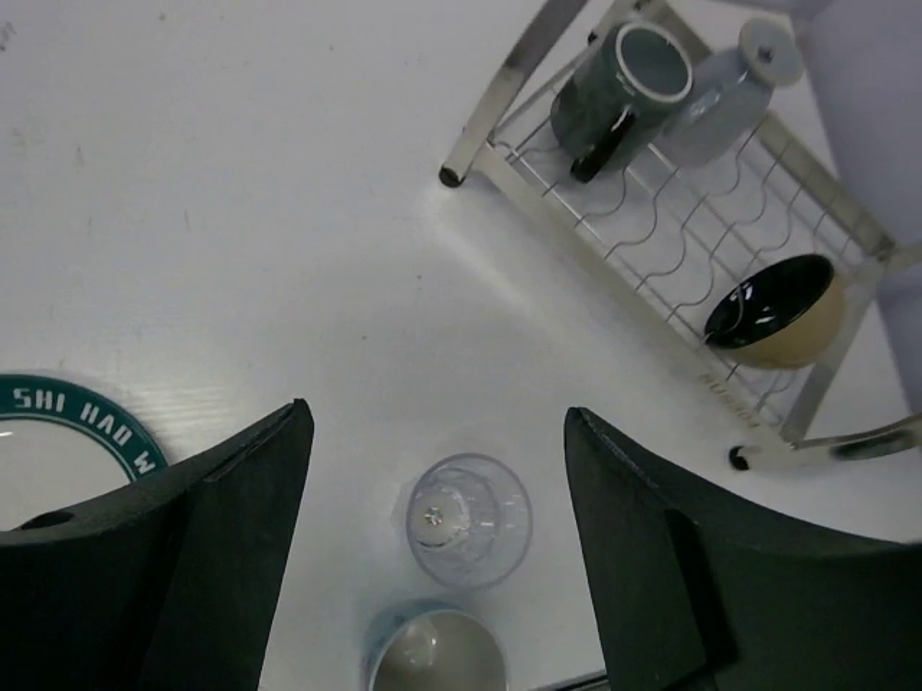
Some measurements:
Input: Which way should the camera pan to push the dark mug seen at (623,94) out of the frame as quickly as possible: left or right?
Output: left
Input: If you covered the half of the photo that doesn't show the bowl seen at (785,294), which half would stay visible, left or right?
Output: right
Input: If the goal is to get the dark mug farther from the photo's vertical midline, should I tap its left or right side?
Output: left
